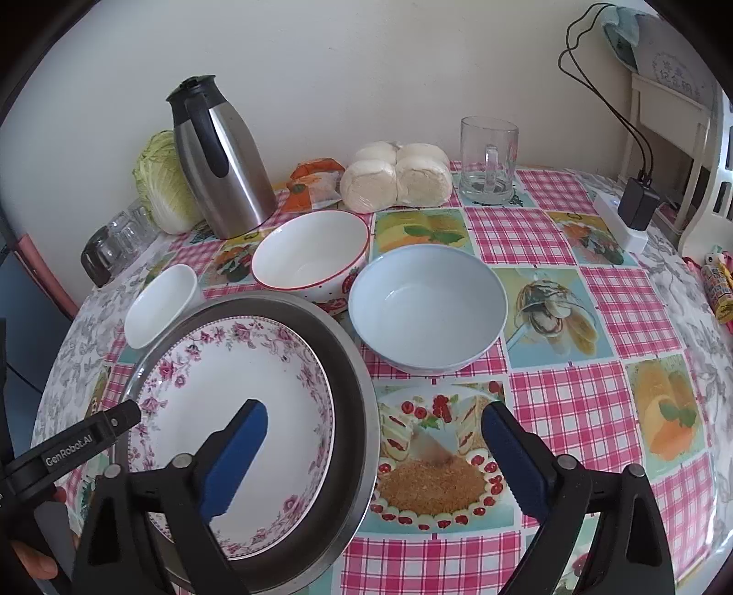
**Question:** What's the distance from my viewpoint to the snack packet @ column 314, row 184?
[1] 37.3 cm [2] 21.3 cm
**Answer:** 1

**Question:** What's the distance from my viewpoint to the pale blue bowl @ column 431, row 307?
[1] 33.2 cm [2] 22.5 cm
**Answer:** 2

**Question:** What's the distance from my viewpoint to the floral-rimmed white plate @ column 228, row 402?
[1] 19.8 cm [2] 43.3 cm
**Answer:** 1

**Question:** What's the distance from my viewpoint to the table @ column 573, row 411?
[1] 36.4 cm [2] 17.4 cm
**Answer:** 2

**Question:** What's the distance from my viewpoint to the steel thermos jug @ column 220, row 154?
[1] 26.8 cm [2] 3.1 cm [3] 13.1 cm [4] 6.4 cm
**Answer:** 1

**Question:** What's the distance from my viewpoint to the white squarish bowl @ column 161, row 301?
[1] 83.0 cm [2] 142.5 cm [3] 48.3 cm [4] 28.1 cm
**Answer:** 4

